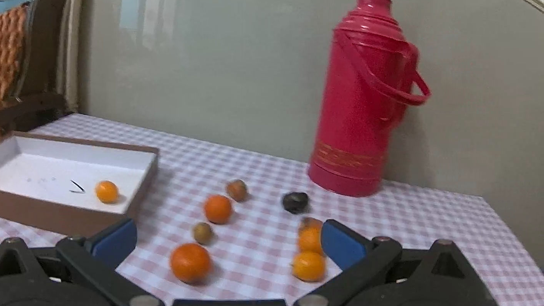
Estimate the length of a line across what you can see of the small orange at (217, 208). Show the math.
Actual size: about 3.7 cm
Edges: (205, 202), (230, 215)
Apparent size = sqrt((230 - 205)^2 + (215 - 202)^2) = 28 px
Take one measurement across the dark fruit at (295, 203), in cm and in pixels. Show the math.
Actual size: about 3.9 cm
Edges: (281, 203), (308, 203)
Apparent size = 308 - 281 = 27 px
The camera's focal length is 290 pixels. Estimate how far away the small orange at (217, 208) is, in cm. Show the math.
Distance from the camera = focal length * actual size / apparent size = 290 * 3.7 / 28 = 38.3 cm
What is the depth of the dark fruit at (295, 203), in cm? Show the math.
Distance from the camera = focal length * actual size / apparent size = 290 * 3.9 / 27 = 41.9 cm
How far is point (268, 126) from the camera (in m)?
0.651
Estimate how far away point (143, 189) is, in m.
0.375
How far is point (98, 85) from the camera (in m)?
0.780
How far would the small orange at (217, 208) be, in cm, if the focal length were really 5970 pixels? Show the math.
Distance from the camera = focal length * actual size / apparent size = 5970 * 3.7 / 28 = 788.9 cm
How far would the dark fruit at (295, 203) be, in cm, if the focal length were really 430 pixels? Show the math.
Distance from the camera = focal length * actual size / apparent size = 430 * 3.9 / 27 = 62.1 cm
